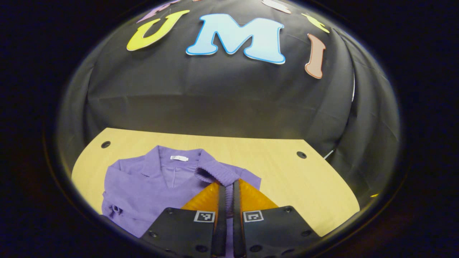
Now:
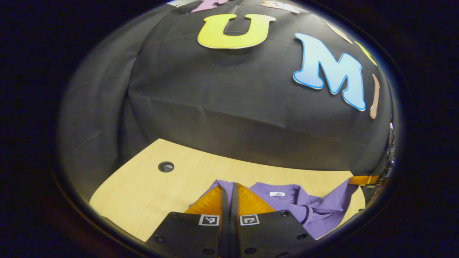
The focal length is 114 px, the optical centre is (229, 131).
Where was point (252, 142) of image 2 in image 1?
[161, 114]
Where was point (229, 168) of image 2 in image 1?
[145, 139]
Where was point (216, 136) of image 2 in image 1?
[138, 115]
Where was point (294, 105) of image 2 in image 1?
[187, 73]
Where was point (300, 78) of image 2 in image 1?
[192, 50]
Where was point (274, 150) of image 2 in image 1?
[181, 118]
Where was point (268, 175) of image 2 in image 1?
[176, 142]
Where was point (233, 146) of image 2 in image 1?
[150, 120]
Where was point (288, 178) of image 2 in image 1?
[199, 143]
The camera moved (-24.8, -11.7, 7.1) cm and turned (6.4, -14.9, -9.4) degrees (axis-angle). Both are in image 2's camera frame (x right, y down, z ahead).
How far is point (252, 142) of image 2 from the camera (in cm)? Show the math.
Same point in image 1: (161, 114)
Lens distortion: too large to triangulate
Depth ~ 42.7 cm
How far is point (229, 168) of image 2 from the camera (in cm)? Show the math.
Same point in image 1: (145, 139)
Lens distortion: too large to triangulate
Depth ~ 39.4 cm
